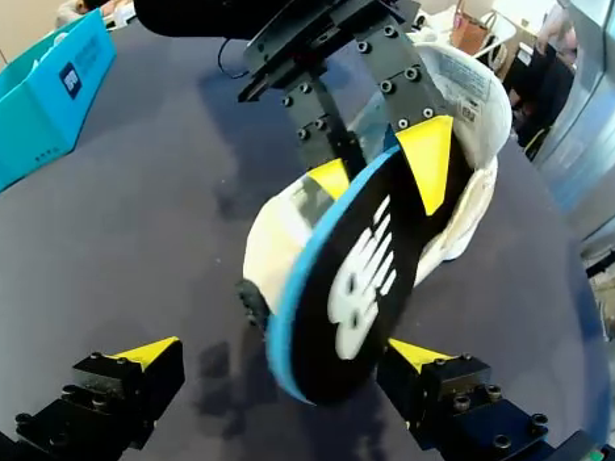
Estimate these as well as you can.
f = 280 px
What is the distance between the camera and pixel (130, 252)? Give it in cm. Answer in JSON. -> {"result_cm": 21.5}
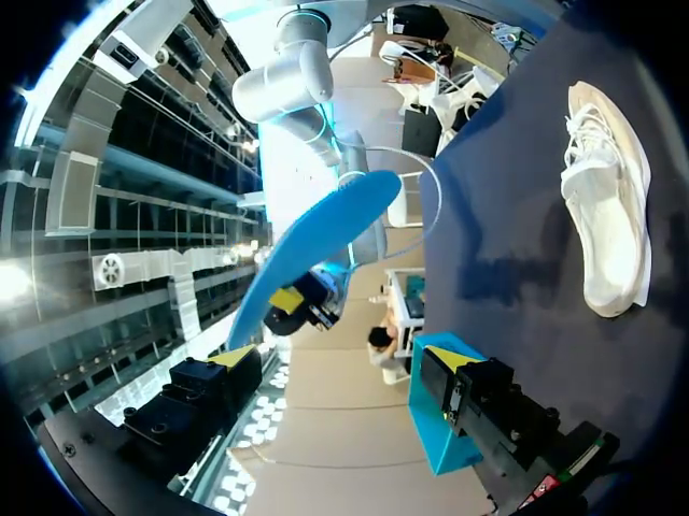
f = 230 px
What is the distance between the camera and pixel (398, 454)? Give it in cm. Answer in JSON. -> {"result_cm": 145.9}
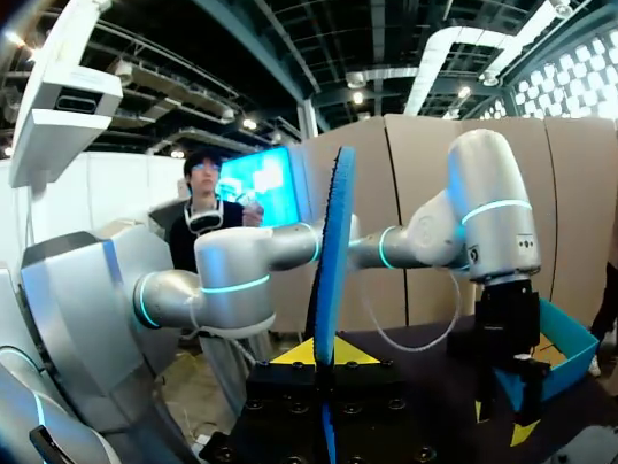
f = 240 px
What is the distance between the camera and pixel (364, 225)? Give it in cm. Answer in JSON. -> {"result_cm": 170.0}
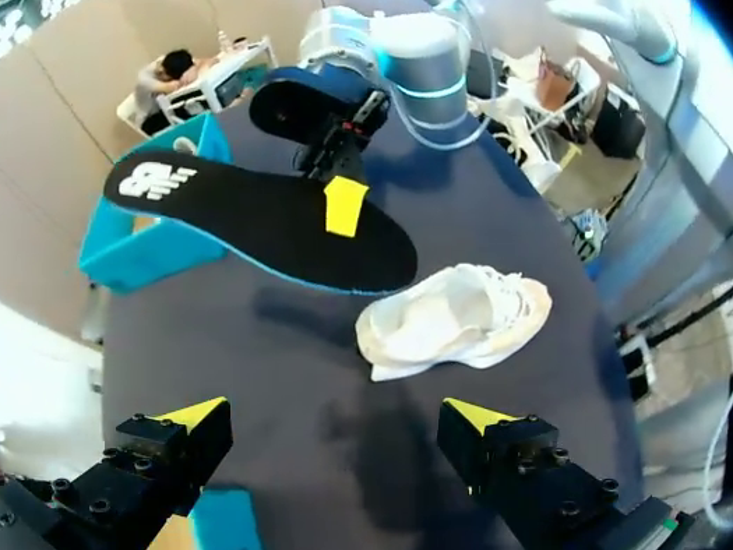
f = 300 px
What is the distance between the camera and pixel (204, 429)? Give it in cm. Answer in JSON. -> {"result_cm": 7.2}
